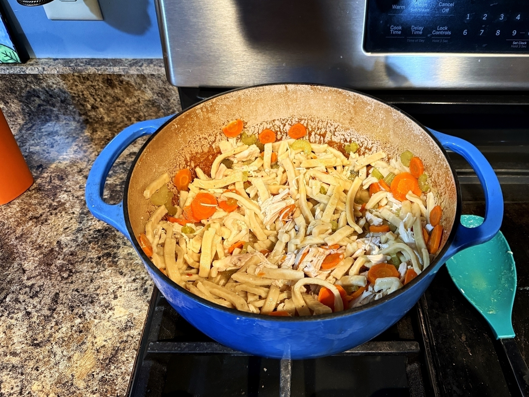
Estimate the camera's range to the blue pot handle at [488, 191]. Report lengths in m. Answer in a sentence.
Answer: The camera is 0.444m from the blue pot handle at [488, 191].
